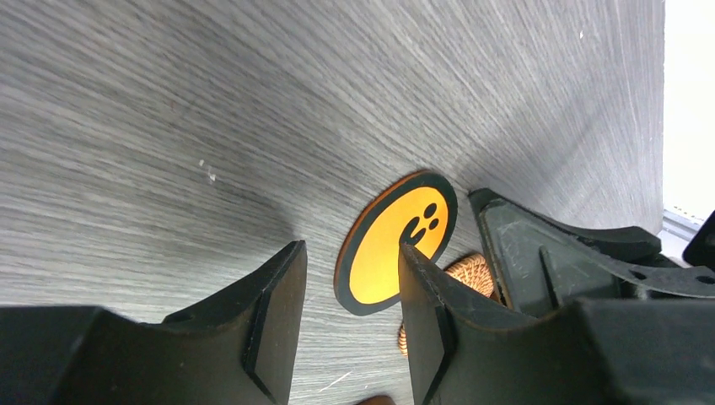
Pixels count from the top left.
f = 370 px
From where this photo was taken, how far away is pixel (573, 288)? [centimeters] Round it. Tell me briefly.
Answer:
Pixel (573, 288) sits 19 centimeters from the camera.
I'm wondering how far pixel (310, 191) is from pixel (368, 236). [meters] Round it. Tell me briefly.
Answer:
The Euclidean distance from pixel (368, 236) to pixel (310, 191) measures 0.05 meters.
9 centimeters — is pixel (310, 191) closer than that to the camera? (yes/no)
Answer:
no
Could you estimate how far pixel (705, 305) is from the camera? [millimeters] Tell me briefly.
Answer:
The distance between the lens and pixel (705, 305) is 35 millimeters.
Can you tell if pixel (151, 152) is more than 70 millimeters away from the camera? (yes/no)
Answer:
yes
